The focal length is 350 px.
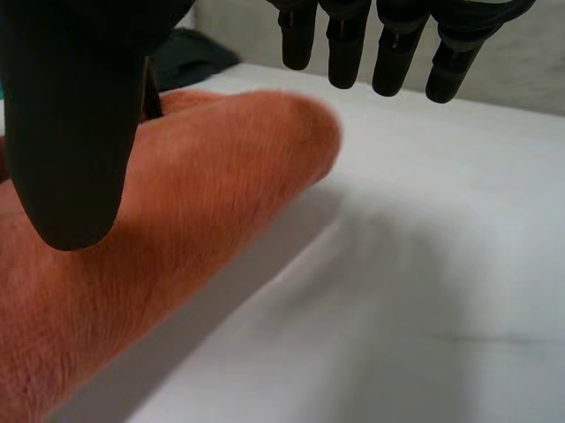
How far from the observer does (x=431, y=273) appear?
18.8cm

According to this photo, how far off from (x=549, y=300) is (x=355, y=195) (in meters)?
0.13

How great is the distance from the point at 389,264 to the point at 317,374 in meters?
0.08

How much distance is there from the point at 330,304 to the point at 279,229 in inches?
2.61

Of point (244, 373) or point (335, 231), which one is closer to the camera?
point (244, 373)

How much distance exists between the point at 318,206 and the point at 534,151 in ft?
0.89

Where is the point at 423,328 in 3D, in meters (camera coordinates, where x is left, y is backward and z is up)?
(-0.065, -0.156, -0.054)

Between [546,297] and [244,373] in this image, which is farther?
[546,297]

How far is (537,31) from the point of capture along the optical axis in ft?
1.58

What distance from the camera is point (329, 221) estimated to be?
0.23 m

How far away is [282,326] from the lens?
15.4cm

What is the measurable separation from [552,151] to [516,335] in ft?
0.98

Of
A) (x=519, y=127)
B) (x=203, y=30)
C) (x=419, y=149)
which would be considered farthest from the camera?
(x=203, y=30)

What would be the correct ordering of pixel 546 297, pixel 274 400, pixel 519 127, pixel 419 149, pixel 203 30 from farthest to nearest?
pixel 203 30, pixel 519 127, pixel 419 149, pixel 546 297, pixel 274 400

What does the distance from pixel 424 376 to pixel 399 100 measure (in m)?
0.49

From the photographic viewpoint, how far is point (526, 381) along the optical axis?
135 mm

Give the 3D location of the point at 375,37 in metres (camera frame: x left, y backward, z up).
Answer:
(-0.172, -0.619, 0.307)

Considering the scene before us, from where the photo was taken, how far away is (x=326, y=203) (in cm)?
24.8

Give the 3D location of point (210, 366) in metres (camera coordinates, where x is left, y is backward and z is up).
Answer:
(0.027, -0.136, -0.062)

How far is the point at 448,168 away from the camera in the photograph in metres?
0.31

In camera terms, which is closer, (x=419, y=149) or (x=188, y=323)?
(x=188, y=323)

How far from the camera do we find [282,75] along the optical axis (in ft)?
2.27

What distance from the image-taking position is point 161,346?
14.4cm
